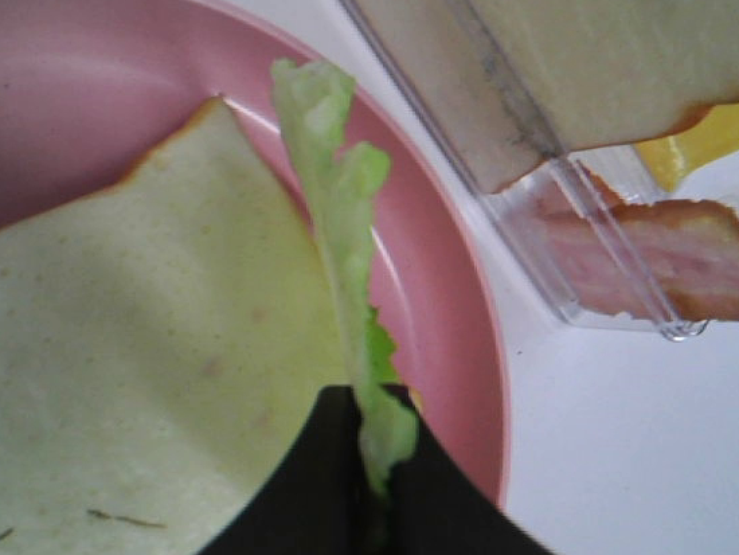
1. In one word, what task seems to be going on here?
Sandwich-making
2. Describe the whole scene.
A black gripper holds a thin, pale green leafy piece that looks like lettuce above a pink plate with a flat, pale slice with browned edges on it. To the right, on a white surface, a clear plastic container holds more pale slices, a pink meat-like strip with a brown edge and something yellow.
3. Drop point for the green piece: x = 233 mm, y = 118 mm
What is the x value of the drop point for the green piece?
233 mm
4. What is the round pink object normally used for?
Holding or serving food
5. Is pixel (632,129) nearer than 0.07 metres to the camera or not?
no
6. Quick check: how far is the bread at (106,370) from pixel (234,407)?
approximately 0.033 metres
